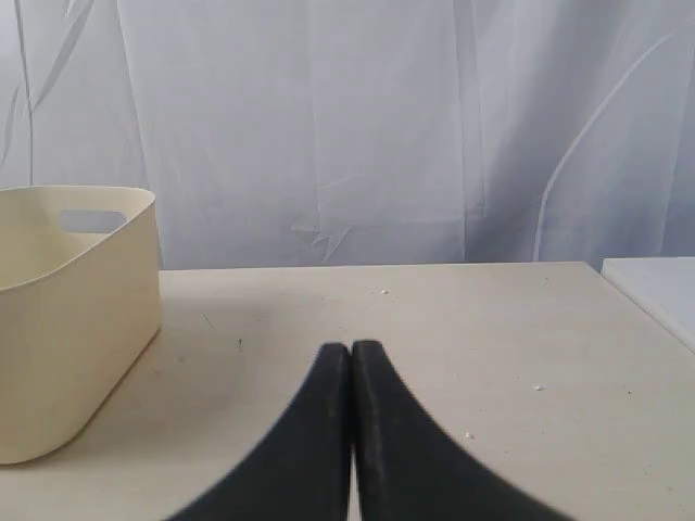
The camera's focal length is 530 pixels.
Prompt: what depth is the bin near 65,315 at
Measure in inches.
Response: Close to 14.7 inches.

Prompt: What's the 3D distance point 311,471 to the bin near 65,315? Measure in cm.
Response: My estimate is 35.7 centimeters.

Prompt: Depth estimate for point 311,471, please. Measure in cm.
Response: Depth: 7.0 centimeters.

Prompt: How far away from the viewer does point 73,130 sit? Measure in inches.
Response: The depth is 30.3 inches.

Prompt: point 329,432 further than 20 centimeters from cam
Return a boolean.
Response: False

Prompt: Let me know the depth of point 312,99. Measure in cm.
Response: Close to 76.3 centimeters.

